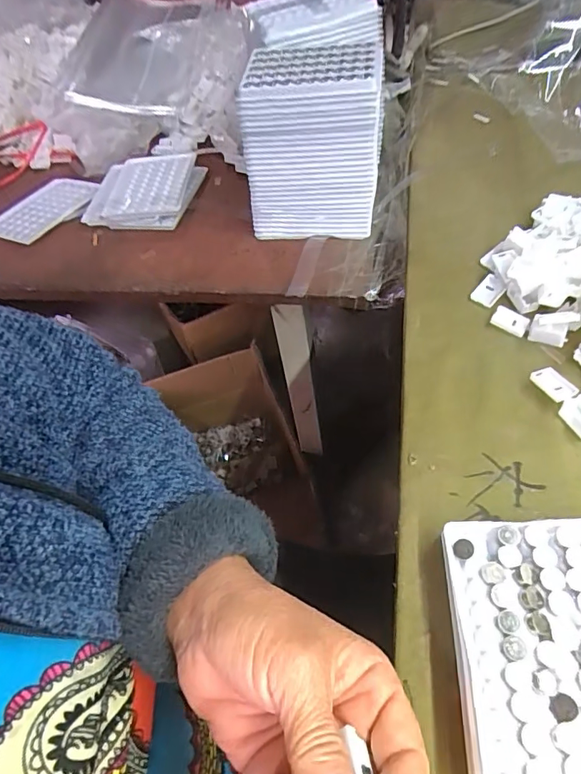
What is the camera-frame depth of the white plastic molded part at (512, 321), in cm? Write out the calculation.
Opposite edges: (493, 313), (527, 330)
Physical size parallel to the image plane ≈ 2.9 cm
Size in pixels = sqrt((527 - 493)^2 + (330 - 313)^2) = 38 px
Focal length ≈ 490 px
Distance from the camera = focal length * physical size / size in pixels = 490 * 2.9 / 38 = 37.4 cm
